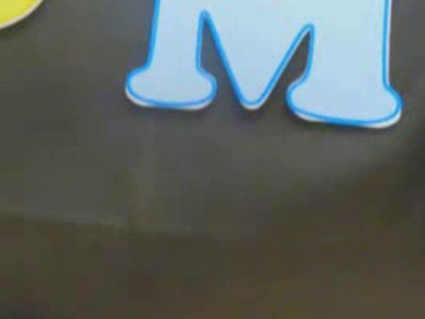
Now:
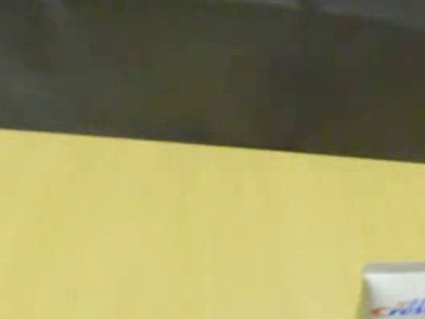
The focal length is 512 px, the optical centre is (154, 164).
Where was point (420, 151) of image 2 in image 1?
out of view
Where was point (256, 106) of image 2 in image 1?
[93, 302]
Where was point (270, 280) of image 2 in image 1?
out of view
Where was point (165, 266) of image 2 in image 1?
out of view
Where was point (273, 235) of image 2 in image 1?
out of view
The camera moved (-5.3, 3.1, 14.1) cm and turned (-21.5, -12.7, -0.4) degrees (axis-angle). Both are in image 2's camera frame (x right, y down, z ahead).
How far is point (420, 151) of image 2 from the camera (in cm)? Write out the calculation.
Same point in image 1: out of view, so can't triangulate
Depth by eye ≈ 66.0 cm
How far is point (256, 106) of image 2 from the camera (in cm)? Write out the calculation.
Same point in image 1: (93, 302)
Lens distortion: too large to triangulate
Depth by eye ≈ 67.7 cm
